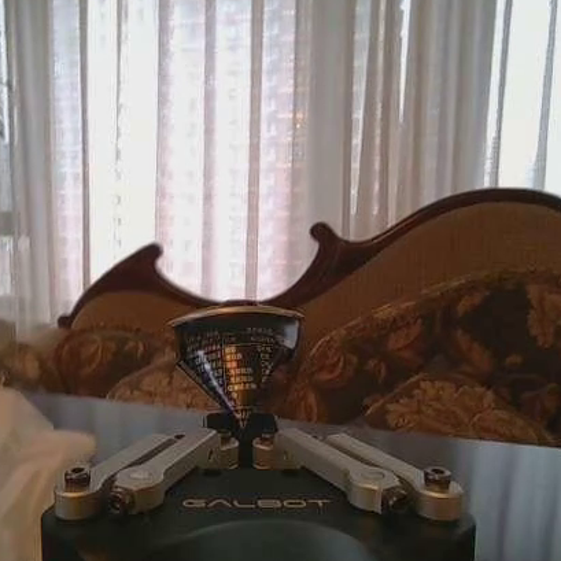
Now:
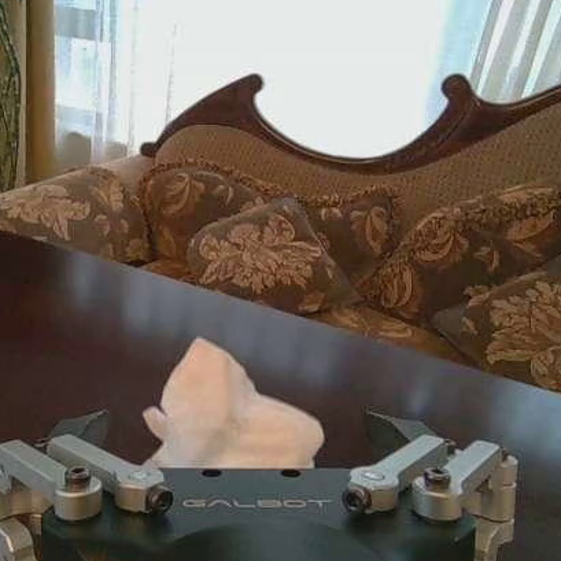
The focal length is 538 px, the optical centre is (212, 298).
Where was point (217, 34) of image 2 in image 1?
[122, 219]
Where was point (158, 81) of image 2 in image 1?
[74, 264]
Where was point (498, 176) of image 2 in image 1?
[372, 299]
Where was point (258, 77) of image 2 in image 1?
[157, 246]
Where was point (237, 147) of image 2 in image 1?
[145, 308]
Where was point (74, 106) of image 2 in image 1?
out of view
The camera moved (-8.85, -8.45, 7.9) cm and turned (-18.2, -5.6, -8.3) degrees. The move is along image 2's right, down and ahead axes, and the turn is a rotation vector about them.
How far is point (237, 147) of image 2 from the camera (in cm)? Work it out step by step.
Match in image 1: (145, 308)
Lens distortion: small
Without the rotation = (145, 308) rotated by (18.2, 5.6, 8.3) degrees = (208, 127)
Disparity in x = 208 - 237 = -29 px
Pixels from centre = 208 - 212 = -4 px
Depth = (focal length * move right - pixels from centre * move ahead) / disparity = (538 * (-8.85) - (-4) * 7.9) / (-29) = (-4761.3 - (-31.6)) / (-29) = -4729.7 / (-29) = 163.1 cm
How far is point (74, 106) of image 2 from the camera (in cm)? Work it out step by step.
Match in image 1: out of view, so can't triangulate
Estimated depth: about 250.4 cm
